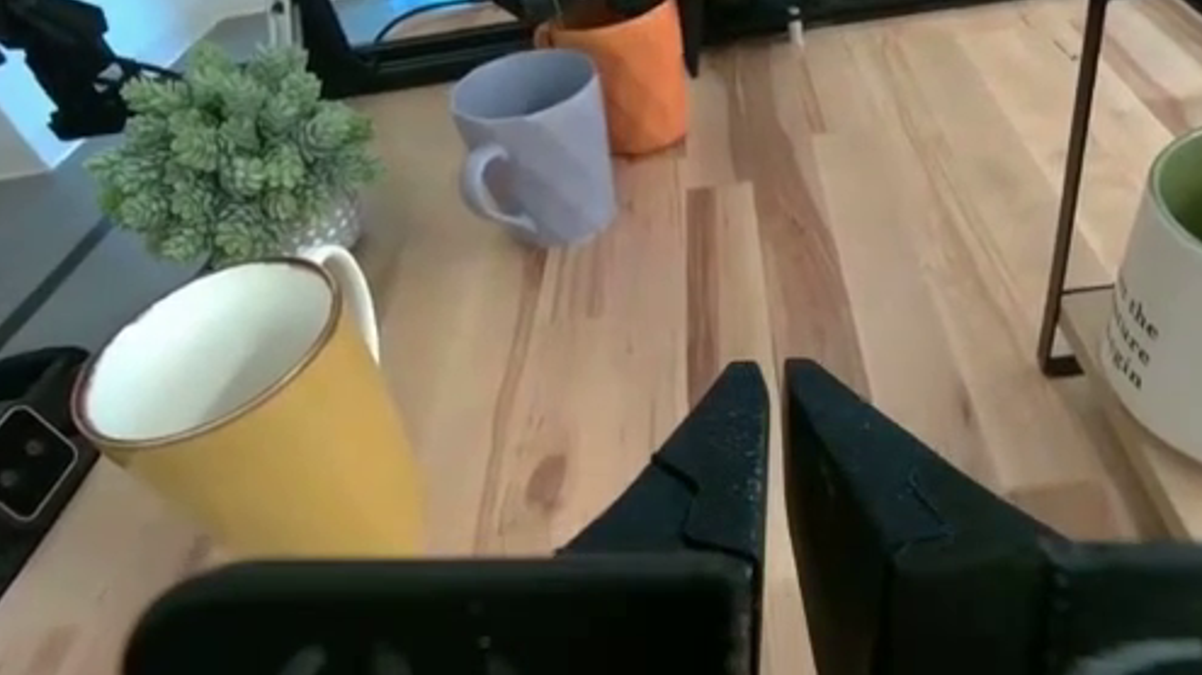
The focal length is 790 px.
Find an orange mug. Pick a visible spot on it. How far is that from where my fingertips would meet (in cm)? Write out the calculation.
Where the fingertips would meet: pixel (776, 392), depth ~ 10.9 cm
Orange mug: pixel (632, 47), depth ~ 51.5 cm
Forward = object depth - fingertip depth = 51.5 - 10.9 = 40.6 cm
Right of the fingertips ~ -5.5 cm
Down from the fingertips ~ -15.7 cm
Distance = sqrt(forward**2 + right**2 + down**2) = sqrt(40.6**2 + (-5.5)**2 + (-15.7)**2) = 43.9 cm
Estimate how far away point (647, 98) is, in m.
0.542
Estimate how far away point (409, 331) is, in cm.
45.4
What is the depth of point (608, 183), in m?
0.497
